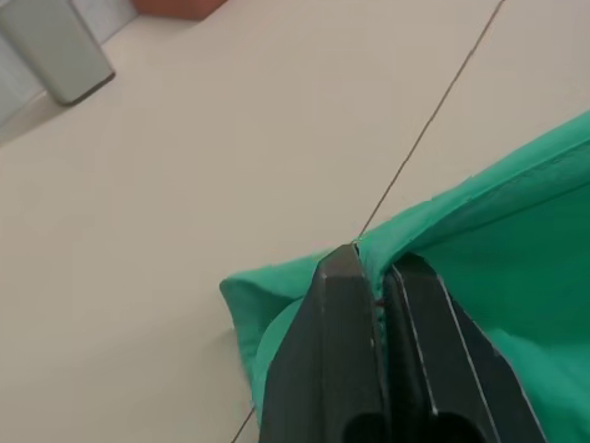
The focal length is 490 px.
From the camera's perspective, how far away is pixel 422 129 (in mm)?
304

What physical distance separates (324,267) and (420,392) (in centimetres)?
2.5

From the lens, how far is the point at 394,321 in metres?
0.070

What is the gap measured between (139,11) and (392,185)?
0.485 m

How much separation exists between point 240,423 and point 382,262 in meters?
0.149

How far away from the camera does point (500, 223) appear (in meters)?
0.089

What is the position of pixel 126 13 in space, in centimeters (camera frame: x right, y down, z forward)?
(-20.6, -25.5, 60.7)

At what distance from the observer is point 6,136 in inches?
20.23

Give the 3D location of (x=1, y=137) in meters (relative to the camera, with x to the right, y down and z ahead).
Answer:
(-0.303, -0.086, 0.516)

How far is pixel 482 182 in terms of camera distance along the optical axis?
82mm

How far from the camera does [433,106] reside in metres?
0.317

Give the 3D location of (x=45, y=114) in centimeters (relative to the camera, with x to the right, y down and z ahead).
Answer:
(-26.2, -11.3, 52.5)

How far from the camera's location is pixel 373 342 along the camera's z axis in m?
0.064

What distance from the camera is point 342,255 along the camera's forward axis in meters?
0.081

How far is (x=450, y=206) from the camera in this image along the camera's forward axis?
0.270 ft
